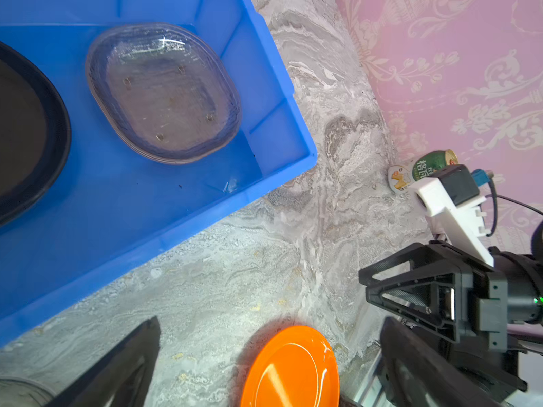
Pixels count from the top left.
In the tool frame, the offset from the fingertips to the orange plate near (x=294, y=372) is 3.3 centimetres to the right, 23.2 centimetres down and 11.0 centimetres forward.
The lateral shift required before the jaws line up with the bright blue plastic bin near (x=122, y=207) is 14.4 centimetres to the left.
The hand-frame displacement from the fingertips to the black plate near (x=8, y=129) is 19.3 centimetres to the left, 5.5 centimetres up and 11.6 centimetres forward.
